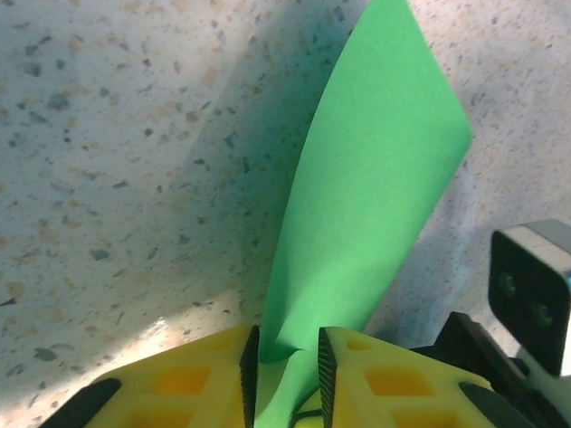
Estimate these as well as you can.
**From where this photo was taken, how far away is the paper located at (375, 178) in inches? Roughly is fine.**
5 in

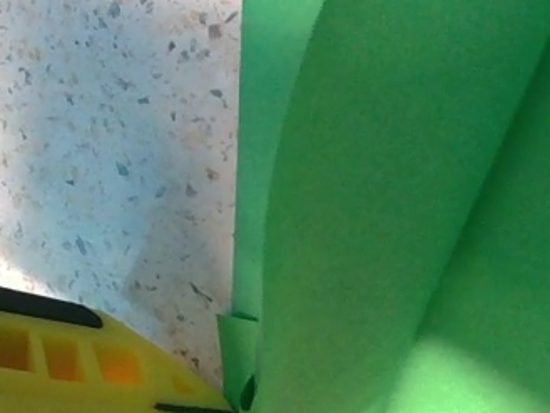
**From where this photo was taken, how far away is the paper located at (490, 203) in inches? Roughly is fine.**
4 in

